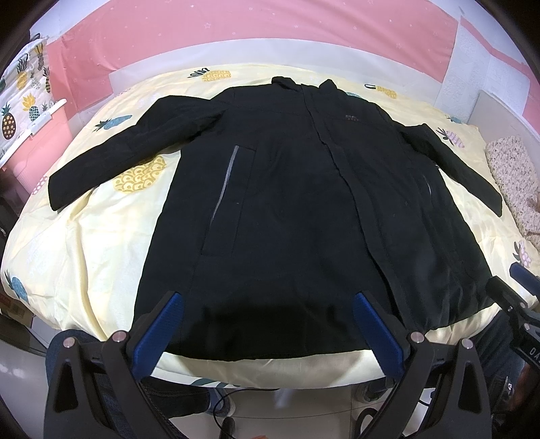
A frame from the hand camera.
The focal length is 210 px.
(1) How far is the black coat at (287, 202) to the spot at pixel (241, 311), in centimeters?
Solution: About 13.7 centimeters.
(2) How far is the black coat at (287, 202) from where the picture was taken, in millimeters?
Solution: I'd say 247 millimeters.
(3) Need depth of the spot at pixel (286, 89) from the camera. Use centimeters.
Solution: Its depth is about 47.9 centimeters.
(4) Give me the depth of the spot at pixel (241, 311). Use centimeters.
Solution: It's roughly 17.4 centimeters from the lens.
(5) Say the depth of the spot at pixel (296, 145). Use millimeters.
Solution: Close to 316 millimeters.
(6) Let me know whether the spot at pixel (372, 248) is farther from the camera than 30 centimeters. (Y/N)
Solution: N.
